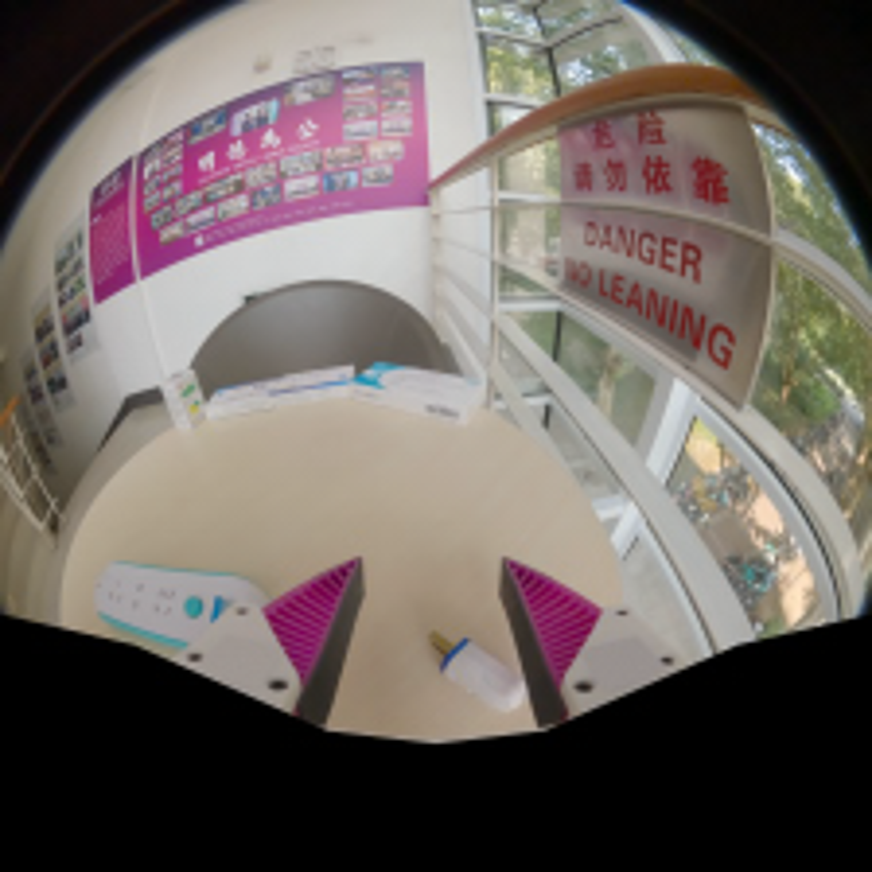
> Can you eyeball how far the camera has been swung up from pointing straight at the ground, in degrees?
53
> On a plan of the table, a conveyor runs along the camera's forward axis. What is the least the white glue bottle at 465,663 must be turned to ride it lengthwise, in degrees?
47
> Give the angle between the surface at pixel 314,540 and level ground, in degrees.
0
